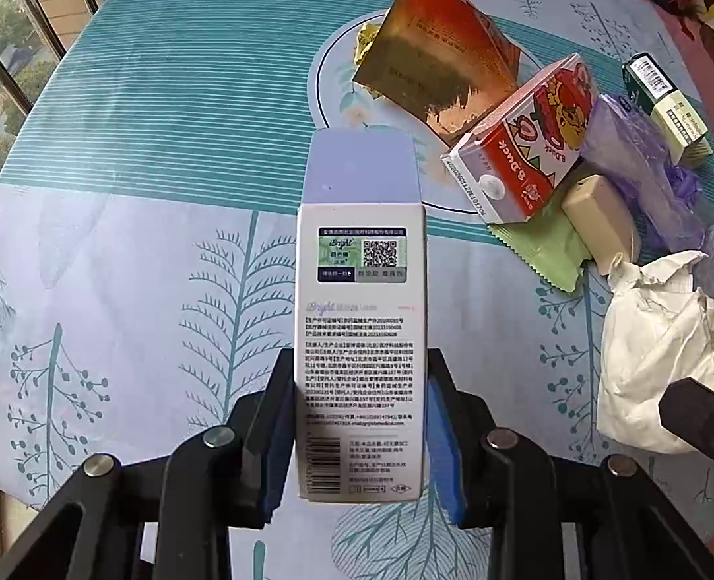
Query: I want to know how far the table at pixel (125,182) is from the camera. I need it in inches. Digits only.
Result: 8.7
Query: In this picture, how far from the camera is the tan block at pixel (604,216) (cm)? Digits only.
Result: 20.2
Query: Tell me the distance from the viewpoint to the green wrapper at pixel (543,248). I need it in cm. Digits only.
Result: 22.1
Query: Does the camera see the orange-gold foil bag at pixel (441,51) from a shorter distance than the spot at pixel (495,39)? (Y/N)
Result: Y.
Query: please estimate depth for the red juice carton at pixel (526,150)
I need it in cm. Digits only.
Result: 19.7
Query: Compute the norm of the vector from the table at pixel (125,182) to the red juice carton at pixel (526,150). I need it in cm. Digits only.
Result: 24.1
